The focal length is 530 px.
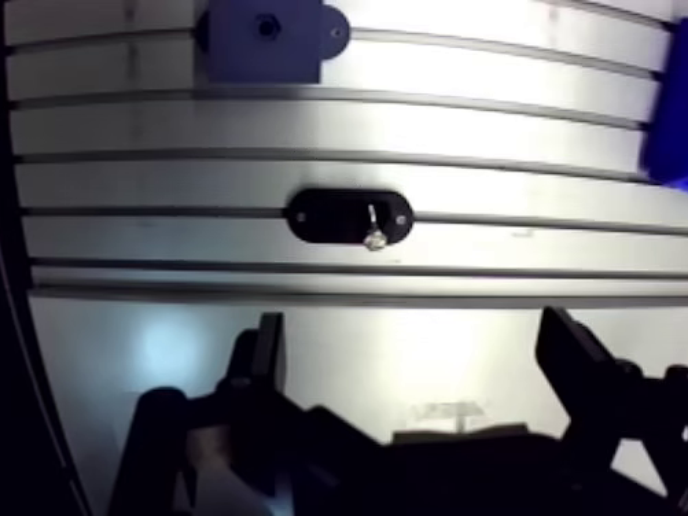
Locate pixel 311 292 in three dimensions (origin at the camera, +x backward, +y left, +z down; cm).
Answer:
(-46.8, 2.9, 3.1)

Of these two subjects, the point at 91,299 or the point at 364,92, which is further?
the point at 91,299

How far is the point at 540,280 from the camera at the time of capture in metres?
0.477

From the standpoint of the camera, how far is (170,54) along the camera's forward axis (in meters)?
0.381

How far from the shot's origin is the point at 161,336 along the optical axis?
462 millimetres

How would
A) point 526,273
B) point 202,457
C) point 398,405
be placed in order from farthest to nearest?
point 398,405 → point 526,273 → point 202,457

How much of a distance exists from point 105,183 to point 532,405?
0.473 metres

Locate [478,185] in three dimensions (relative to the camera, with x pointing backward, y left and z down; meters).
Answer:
(-0.438, -0.115, -0.061)

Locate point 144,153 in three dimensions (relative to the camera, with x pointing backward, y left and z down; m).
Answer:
(-0.414, 0.166, -0.089)

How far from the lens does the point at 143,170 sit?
0.416m

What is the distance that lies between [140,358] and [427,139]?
1.078 ft

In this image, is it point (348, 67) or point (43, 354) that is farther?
point (43, 354)

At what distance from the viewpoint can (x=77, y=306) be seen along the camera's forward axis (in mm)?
444

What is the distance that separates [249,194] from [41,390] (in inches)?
12.72

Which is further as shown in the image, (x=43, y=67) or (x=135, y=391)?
(x=135, y=391)

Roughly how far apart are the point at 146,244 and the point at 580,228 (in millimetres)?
397

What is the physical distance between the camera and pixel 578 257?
46.9 cm

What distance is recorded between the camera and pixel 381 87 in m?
0.401

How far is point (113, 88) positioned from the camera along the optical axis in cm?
38.6

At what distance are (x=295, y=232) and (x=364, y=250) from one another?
0.063 m

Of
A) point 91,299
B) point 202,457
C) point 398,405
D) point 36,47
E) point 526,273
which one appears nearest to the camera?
point 202,457

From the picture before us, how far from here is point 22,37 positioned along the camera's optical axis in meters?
0.360

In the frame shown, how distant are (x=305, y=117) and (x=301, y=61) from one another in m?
0.085
